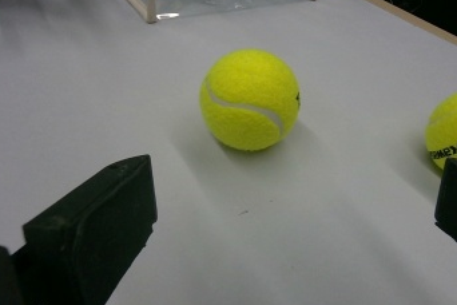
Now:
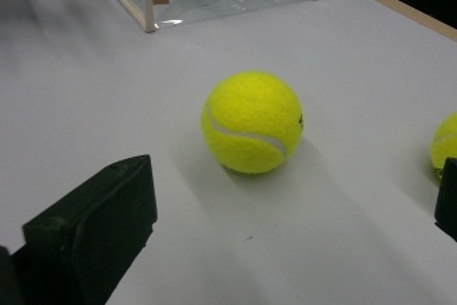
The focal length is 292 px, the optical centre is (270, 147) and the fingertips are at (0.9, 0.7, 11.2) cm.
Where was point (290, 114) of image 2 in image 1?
[287, 89]
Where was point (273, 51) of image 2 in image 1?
[272, 44]
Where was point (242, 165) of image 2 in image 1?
[239, 138]
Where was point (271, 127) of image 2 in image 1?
[269, 100]
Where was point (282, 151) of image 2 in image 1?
[279, 126]
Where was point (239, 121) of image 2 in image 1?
[237, 92]
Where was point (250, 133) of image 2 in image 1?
[248, 104]
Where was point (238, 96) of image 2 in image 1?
[237, 69]
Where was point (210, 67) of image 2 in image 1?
[210, 56]
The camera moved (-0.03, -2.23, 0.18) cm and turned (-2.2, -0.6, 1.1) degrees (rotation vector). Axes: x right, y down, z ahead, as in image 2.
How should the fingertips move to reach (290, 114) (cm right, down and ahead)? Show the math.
Match in image 1: (287, 89)
Lens distortion: small
Without the rotation = (287, 89) rotated by (2.2, 0.6, -1.1) degrees = (289, 77)
Parallax in y = 77 - 114 = -37 px
Pixels from centre = 77 - 147 = -70 px
Depth = (focal length · move down - pixels from centre · move ahead) / parallax = (292 · (-2.23) - (-70) · 0.18) / (-37) = (-651.16 - (-12.6)) / (-37) = -638.56 / (-37) = 17.3 cm
Right of the camera = (x - centre x) · depth / focal length = (290 - 270) · 17.3 / 292 = 1.2 cm
Down from the camera = (y - centre y) · depth / focal length = (114 - 147) · 17.3 / 292 = -2.0 cm
From the fingertips = (right, down, depth) - fingertips = (1.2, -2.0, 17.3) - (0.9, 0.7, 11.2) = (0.3, -2.7, 6.1) cm
Between the fingers? no
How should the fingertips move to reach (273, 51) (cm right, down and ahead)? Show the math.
Match in image 1: (272, 44)
Lens distortion: small
Without the rotation = (272, 44) rotated by (2.2, 0.6, -1.1) degrees = (273, 31)
Parallax in y = 31 - 51 = -20 px
Pixels from centre = 31 - 147 = -116 px
Depth = (focal length · move down - pixels from centre · move ahead) / parallax = (292 · (-2.23) - (-116) · 0.18) / (-20) = (-651.16 - (-20.88)) / (-20) = -630.28 / (-20) = 31.5 cm
Right of the camera = (x - centre x) · depth / focal length = (273 - 270) · 31.5 / 292 = 0.3 cm
Down from the camera = (y - centre y) · depth / focal length = (51 - 147) · 31.5 / 292 = -10.4 cm
From the fingertips = (right, down, depth) - fingertips = (0.3, -10.4, 31.5) - (0.9, 0.7, 11.2) = (-0.6, -11.1, 20.3) cm
Between the fingers? no
